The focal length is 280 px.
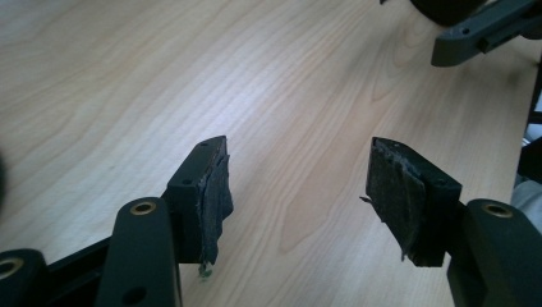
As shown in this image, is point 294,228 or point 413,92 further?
point 413,92

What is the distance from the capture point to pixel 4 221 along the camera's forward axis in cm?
11.9

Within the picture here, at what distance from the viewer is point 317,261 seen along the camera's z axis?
0.492 ft

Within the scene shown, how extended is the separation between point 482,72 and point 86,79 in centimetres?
31.4

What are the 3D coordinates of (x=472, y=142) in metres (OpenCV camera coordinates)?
(0.158, -0.009, 0.216)

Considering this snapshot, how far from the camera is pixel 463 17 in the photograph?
251 millimetres

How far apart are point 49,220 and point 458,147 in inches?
10.20

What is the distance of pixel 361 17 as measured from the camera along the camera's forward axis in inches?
9.17

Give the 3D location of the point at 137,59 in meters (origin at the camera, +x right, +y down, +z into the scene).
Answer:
(-0.079, -0.056, 0.163)

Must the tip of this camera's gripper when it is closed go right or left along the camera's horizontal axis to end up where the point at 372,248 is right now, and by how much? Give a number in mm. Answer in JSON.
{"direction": "right", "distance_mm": 49}

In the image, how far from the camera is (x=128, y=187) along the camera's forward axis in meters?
0.137

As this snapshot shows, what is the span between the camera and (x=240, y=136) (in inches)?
6.45

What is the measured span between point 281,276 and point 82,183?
0.355ft

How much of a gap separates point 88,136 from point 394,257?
18.2cm

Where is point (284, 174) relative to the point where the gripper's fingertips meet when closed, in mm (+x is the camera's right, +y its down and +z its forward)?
(-2, 10, 51)

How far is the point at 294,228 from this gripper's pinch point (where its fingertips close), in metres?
0.057

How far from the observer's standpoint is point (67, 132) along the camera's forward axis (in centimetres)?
13.8

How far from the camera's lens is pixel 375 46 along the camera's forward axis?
0.737 feet

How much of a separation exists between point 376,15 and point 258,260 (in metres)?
0.222

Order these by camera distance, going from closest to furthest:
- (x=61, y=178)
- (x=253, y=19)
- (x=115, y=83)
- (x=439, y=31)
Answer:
(x=61, y=178), (x=115, y=83), (x=253, y=19), (x=439, y=31)

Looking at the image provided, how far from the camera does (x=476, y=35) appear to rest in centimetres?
13.1

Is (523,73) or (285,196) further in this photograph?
(523,73)

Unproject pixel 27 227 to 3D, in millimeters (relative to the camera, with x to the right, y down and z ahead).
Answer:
(-106, 32, 120)

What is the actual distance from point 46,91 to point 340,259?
0.591ft

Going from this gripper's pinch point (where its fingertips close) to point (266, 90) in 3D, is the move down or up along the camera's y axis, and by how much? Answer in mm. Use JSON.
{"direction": "up", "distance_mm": 43}

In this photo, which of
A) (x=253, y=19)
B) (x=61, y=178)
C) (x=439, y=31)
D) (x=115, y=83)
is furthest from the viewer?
(x=439, y=31)
